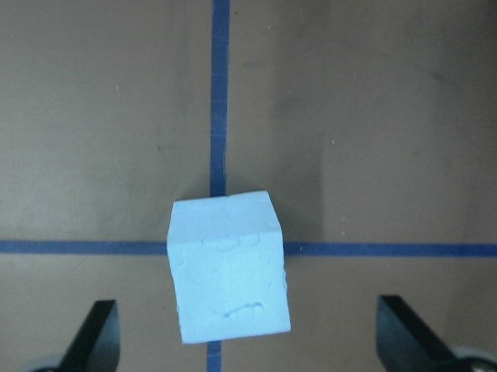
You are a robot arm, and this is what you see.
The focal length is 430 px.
Q: Quick one: is the block under 12 centimeters wide? (yes/no)
A: yes
